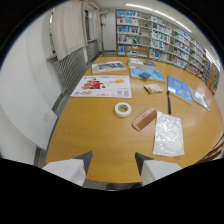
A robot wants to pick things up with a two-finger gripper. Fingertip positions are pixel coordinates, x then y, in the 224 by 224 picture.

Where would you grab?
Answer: [[112, 109], [133, 111]]

